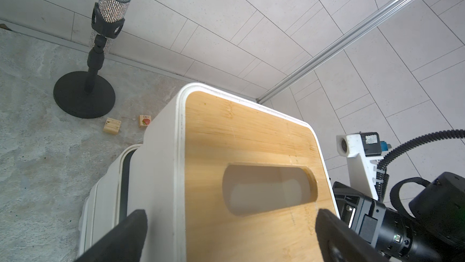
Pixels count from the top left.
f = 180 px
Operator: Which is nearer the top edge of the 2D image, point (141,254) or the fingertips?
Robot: the fingertips
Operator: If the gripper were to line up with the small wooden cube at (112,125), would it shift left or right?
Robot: left
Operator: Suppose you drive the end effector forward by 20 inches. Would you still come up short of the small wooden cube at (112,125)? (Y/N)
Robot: N
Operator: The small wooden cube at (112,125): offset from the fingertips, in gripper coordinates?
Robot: left by 11.0 inches, down by 4.9 inches and forward by 11.8 inches
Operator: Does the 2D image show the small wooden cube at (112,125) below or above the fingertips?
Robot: above
